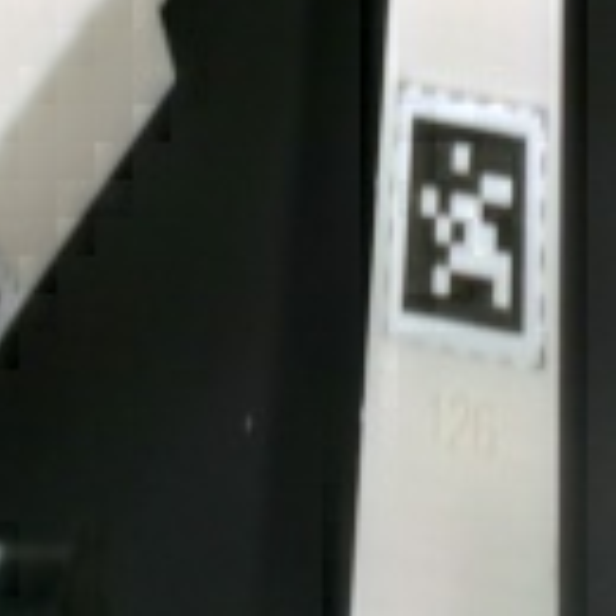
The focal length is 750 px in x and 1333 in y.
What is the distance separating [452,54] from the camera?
12.6 centimetres

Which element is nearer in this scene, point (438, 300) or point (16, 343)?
point (438, 300)

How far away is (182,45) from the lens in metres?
0.161

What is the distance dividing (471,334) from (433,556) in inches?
0.81

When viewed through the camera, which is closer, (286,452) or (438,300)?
(438,300)

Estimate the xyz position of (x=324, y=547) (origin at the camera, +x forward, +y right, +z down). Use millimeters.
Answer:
(143, 3, 25)

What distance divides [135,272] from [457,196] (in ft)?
0.221

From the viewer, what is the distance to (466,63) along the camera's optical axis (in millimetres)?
126

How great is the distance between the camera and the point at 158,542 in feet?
0.474

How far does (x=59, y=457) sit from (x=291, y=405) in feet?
0.144

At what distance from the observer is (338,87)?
15.8cm

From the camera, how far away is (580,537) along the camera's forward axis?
0.141 m

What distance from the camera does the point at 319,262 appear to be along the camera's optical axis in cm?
15.2

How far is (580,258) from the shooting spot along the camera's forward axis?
0.149 m

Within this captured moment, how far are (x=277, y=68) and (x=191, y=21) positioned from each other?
1.9 centimetres

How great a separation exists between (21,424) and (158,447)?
0.026m

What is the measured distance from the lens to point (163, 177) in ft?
0.512

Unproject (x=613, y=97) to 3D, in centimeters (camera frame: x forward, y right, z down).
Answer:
(15.5, 6.5, -2.5)

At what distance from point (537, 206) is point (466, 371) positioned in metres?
0.020

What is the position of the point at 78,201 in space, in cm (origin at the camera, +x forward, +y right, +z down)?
(15.2, -4.5, -1.2)
